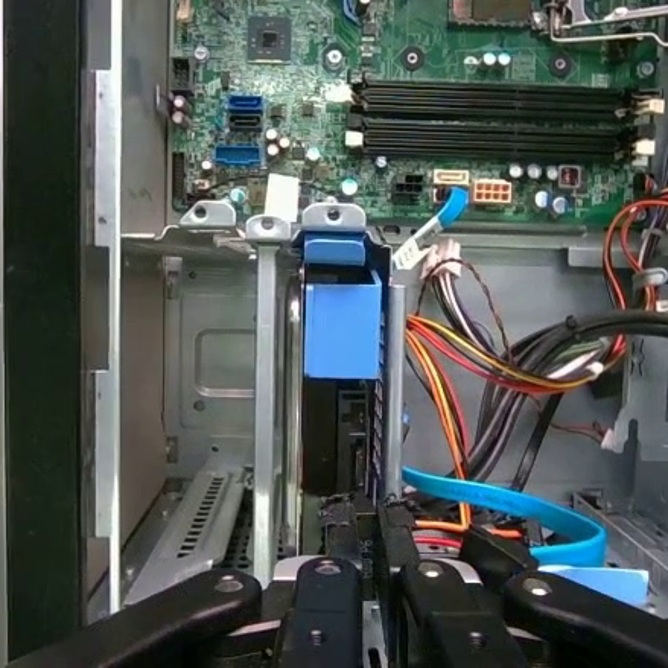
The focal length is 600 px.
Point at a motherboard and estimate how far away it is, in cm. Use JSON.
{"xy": [387, 73], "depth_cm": 30.0}
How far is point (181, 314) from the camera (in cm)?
31.8
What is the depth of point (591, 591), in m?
0.105
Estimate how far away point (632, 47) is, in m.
0.297
